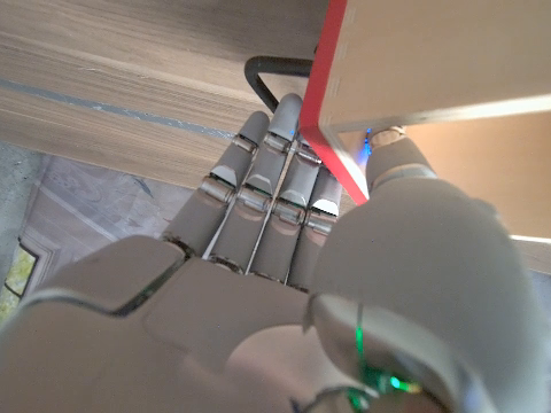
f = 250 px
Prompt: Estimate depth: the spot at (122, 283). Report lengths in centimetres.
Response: 6.4 cm

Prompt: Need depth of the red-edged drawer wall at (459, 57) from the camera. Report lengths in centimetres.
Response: 7.3 cm

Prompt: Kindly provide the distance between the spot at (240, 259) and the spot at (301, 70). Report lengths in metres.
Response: 0.107 m

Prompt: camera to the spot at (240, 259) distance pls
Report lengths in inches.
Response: 4.0 in

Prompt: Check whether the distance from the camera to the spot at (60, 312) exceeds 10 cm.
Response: no

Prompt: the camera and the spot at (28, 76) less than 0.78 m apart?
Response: yes

